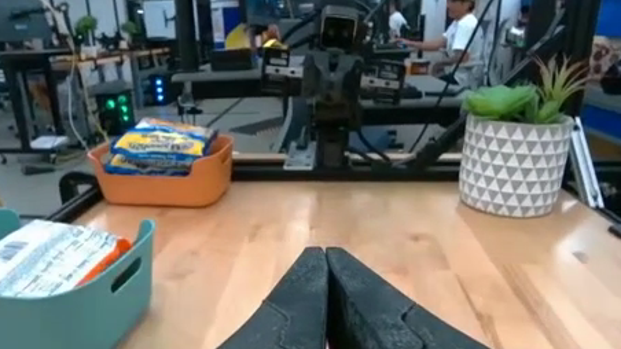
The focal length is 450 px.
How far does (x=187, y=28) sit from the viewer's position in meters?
1.116

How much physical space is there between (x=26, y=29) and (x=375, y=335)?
15.793 ft

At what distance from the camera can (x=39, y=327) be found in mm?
289

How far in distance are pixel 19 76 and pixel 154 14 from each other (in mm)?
1958

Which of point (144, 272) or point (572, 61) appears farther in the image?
point (572, 61)

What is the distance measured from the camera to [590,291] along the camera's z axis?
0.427 meters

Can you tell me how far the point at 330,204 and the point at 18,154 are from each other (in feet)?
14.353

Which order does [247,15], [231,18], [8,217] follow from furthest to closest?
[231,18] > [247,15] > [8,217]

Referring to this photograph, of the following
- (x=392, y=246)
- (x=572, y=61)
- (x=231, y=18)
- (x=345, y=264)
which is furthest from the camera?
(x=231, y=18)

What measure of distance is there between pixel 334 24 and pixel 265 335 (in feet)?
1.827

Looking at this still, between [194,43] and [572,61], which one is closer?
[572,61]

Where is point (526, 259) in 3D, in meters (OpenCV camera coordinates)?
(0.234, 0.092, 0.490)

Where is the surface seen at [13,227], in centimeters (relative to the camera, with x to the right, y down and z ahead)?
(-30.1, 5.3, 42.8)

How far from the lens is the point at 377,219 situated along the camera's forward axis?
601 millimetres

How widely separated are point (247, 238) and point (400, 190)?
27.6cm

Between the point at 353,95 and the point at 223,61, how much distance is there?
0.691 metres

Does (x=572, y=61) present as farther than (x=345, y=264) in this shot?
Yes

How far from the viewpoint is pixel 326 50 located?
22.61 inches

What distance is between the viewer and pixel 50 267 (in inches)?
13.67

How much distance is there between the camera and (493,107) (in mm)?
600

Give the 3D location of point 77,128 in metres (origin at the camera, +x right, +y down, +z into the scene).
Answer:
(-2.316, -0.458, 4.306)

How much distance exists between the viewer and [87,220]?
23.63 inches

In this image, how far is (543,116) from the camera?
23.28 inches
